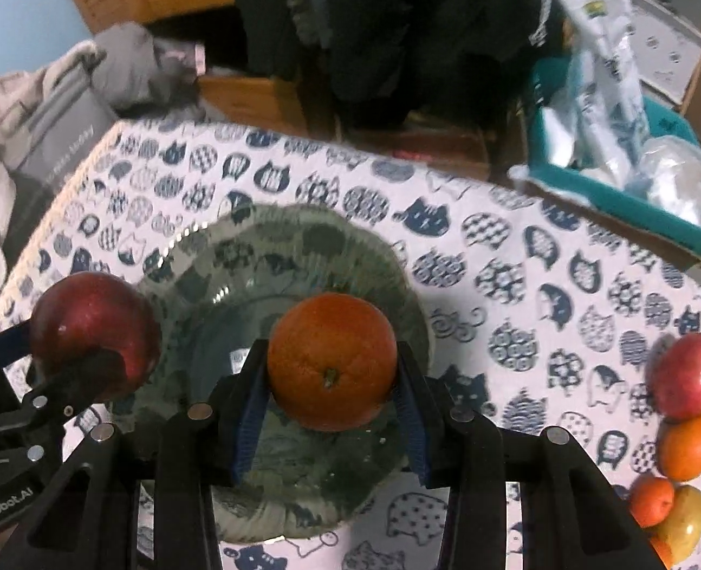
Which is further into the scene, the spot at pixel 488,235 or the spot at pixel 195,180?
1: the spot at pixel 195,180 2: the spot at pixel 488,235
1
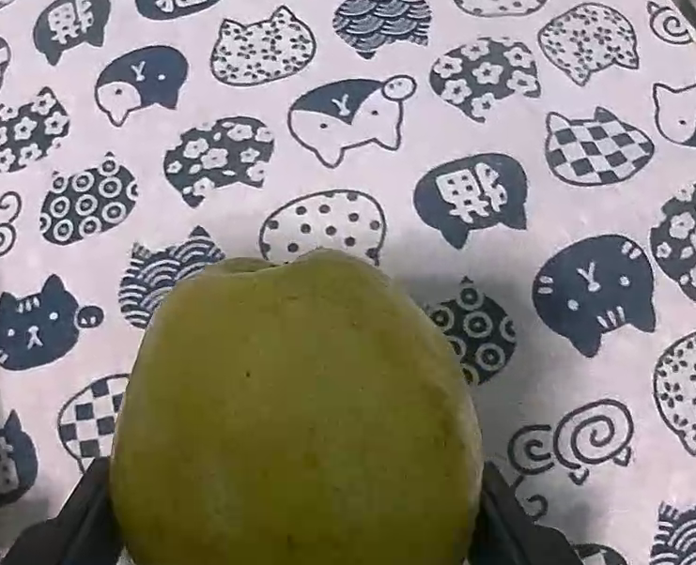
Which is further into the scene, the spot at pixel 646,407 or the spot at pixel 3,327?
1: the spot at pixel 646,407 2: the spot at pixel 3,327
2
